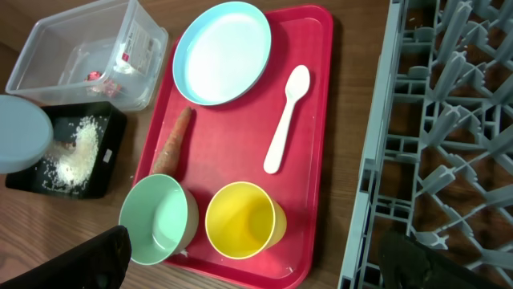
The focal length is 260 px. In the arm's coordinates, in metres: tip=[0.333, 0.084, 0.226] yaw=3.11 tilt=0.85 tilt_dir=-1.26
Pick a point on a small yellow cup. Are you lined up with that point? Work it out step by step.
Small yellow cup: at (244, 219)
Where the gripper would land if lowered vertically: (328, 240)
Offset right in the picture: about -0.100 m
Offset up in the picture: about 0.025 m
Picture right, in the arm's axes = (cos(yaw), sin(yaw)) = (cos(3.11), sin(3.11)) = (-1.000, 0.032)
Picture up, in the arm's axes = (-sin(yaw), cos(yaw)) = (-0.032, -1.000)
Move = offset right * picture right + offset up * picture up = -0.100 * (-1.000, 0.032) + 0.025 * (-0.032, -1.000) = (0.099, -0.028) m
Target = tip + move = (0.333, 0.084) + (0.099, -0.028) = (0.432, 0.056) m
Distance to move = sqrt(0.099^2 + (-0.028)^2) = 0.103 m
Lined up (within 0.02 m)? 0.103 >= 0.02, so no
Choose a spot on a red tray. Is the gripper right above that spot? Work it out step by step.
Red tray: at (227, 141)
Where the gripper would land if lowered vertically: (328, 240)
Offset right in the picture: about -0.138 m
Offset up in the picture: about 0.142 m
Picture right, in the arm's axes = (cos(yaw), sin(yaw)) = (cos(3.11), sin(3.11)) = (-1.000, 0.032)
Picture up, in the arm's axes = (-sin(yaw), cos(yaw)) = (-0.032, -1.000)
Move = offset right * picture right + offset up * picture up = -0.138 * (-1.000, 0.032) + 0.142 * (-0.032, -1.000) = (0.133, -0.146) m
Target = tip + move = (0.333, 0.084) + (0.133, -0.146) = (0.466, -0.062) m
Distance to move = sqrt(0.133^2 + (-0.146)^2) = 0.197 m
Lined up (within 0.02 m)? 0.197 >= 0.02, so no
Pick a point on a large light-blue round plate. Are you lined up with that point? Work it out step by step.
Large light-blue round plate: at (223, 48)
Where the gripper would land if lowered vertically: (328, 240)
Offset right in the picture: about -0.151 m
Offset up in the picture: about 0.318 m
Picture right, in the arm's axes = (cos(yaw), sin(yaw)) = (cos(3.11), sin(3.11)) = (-1.000, 0.032)
Picture up, in the arm's axes = (-sin(yaw), cos(yaw)) = (-0.032, -1.000)
Move = offset right * picture right + offset up * picture up = -0.151 * (-1.000, 0.032) + 0.318 * (-0.032, -1.000) = (0.141, -0.323) m
Target = tip + move = (0.333, 0.084) + (0.141, -0.323) = (0.474, -0.239) m
Distance to move = sqrt(0.141^2 + (-0.323)^2) = 0.352 m
Lined up (within 0.02 m)? 0.352 >= 0.02, so no
